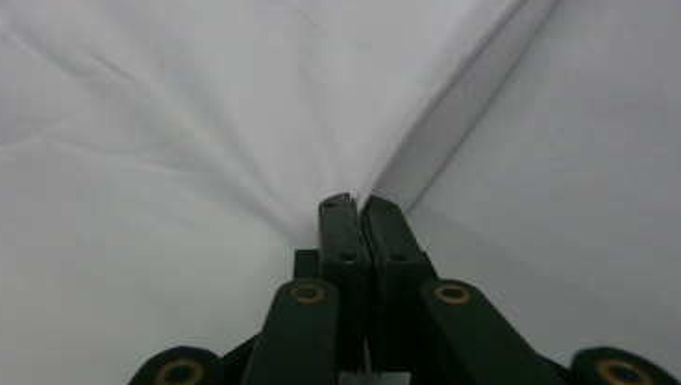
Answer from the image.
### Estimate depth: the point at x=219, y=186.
0.140 meters.

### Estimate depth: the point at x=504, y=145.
0.124 meters.

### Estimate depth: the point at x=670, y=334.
0.106 meters.

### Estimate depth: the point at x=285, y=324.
0.061 meters.

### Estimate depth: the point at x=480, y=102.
0.120 meters.

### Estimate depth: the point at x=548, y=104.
0.137 meters.

